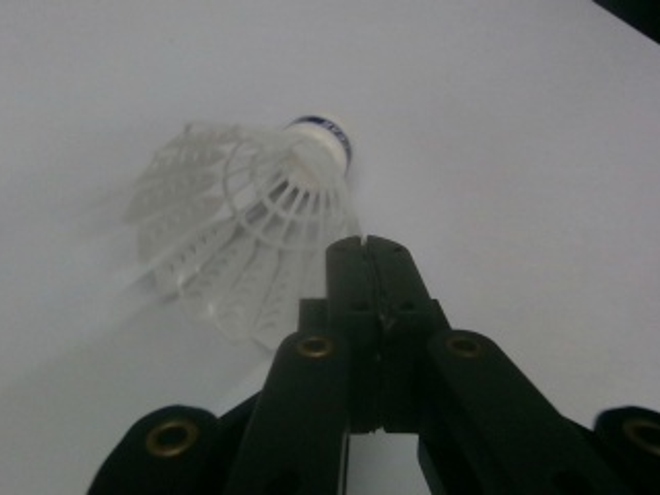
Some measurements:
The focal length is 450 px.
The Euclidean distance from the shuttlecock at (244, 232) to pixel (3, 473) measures 8.2 cm.
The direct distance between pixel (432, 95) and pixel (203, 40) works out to 10.9 cm.
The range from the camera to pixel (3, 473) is 10.3 cm.
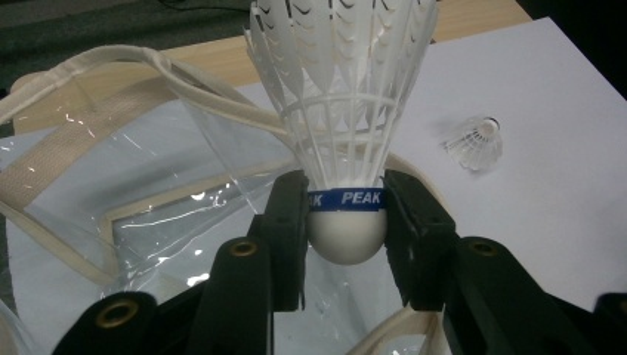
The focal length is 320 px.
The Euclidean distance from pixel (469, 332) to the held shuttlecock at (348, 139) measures 5.4 cm.
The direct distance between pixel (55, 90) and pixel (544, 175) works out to 51.7 cm.
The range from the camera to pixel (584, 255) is 37.1 cm.
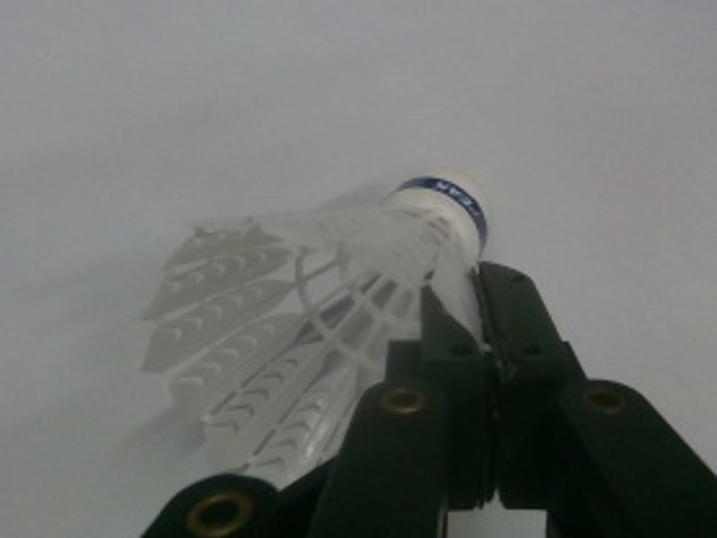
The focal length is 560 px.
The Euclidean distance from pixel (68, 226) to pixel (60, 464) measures 5.5 cm.
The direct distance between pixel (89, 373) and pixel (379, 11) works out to 15.5 cm.
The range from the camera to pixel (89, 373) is 12.2 cm.
